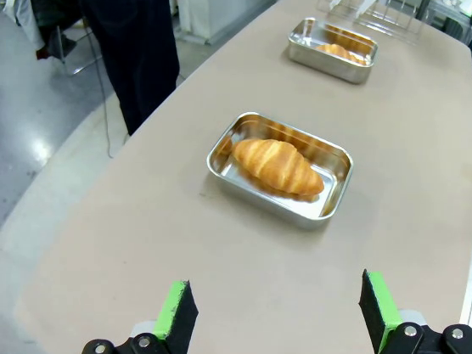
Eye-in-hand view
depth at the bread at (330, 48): 23 in.
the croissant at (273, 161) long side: 5 in.
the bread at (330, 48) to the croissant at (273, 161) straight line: 13 in.
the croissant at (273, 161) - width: 3 in.
